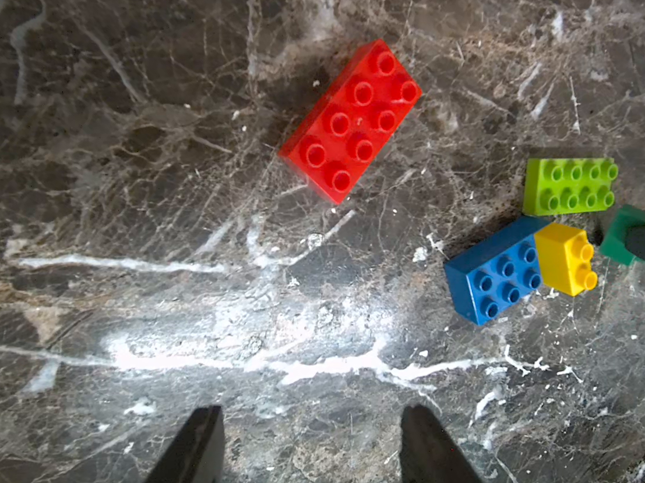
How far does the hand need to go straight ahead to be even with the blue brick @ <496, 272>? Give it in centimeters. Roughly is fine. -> Approximately 11 cm
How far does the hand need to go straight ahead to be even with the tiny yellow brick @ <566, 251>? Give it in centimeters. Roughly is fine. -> Approximately 11 cm
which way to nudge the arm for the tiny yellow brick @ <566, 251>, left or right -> Right
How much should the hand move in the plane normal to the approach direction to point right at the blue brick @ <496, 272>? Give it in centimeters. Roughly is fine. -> Right 10 cm; down 4 cm
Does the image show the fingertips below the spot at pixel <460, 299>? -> Yes
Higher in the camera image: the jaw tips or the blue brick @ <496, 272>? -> The blue brick @ <496, 272>
